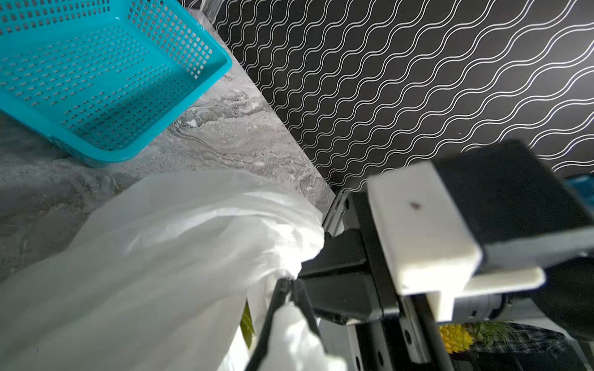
Camera distance of pixel column 146, row 36? Use a full sentence.
Pixel column 146, row 36 sits 0.451m from the camera.
How far apart are pixel column 129, row 105 and pixel column 431, row 125 in real space, point to point? Use a full sentence.
The 3D distance between pixel column 129, row 105 and pixel column 431, row 125 comes to 0.676m.
Distance, pixel column 127, row 29 to pixel column 146, row 36? Use a full sentence.
Pixel column 127, row 29 and pixel column 146, row 36 are 0.033m apart.
In the actual world, pixel column 57, row 62 is how far from pixel column 330, row 312? Use a full sentence.
The distance from pixel column 57, row 62 to pixel column 330, row 312 is 0.507m.
